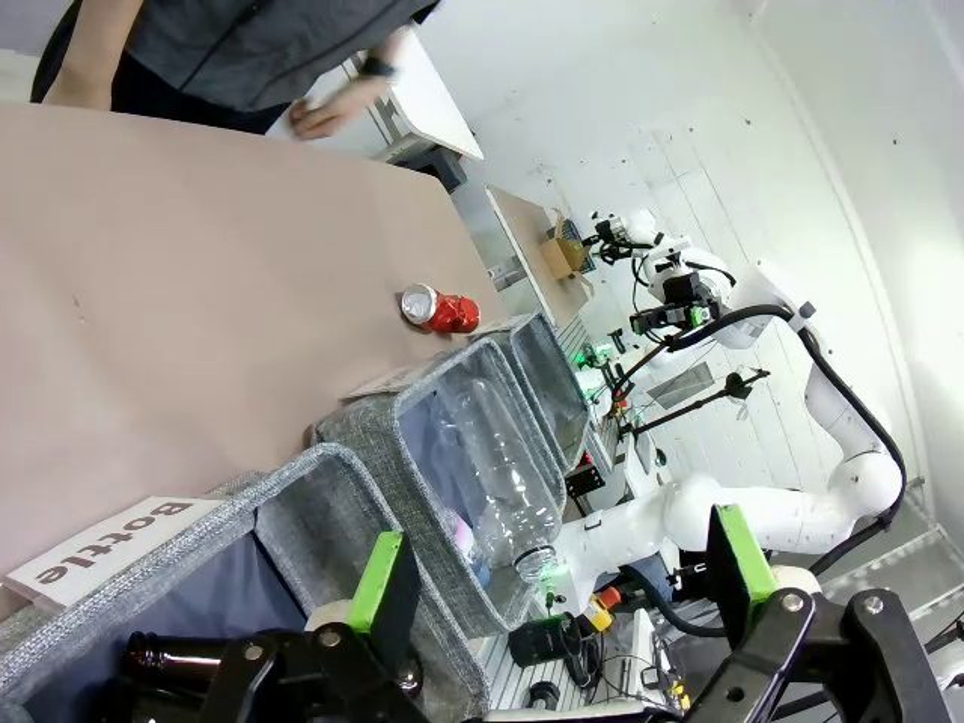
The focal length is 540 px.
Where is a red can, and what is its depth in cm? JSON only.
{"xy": [433, 309], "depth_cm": 66.2}
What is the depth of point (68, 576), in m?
0.169
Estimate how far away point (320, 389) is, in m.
0.465
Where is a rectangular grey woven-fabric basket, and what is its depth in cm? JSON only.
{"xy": [323, 511], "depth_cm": 34.4}
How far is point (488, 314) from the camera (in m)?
0.984
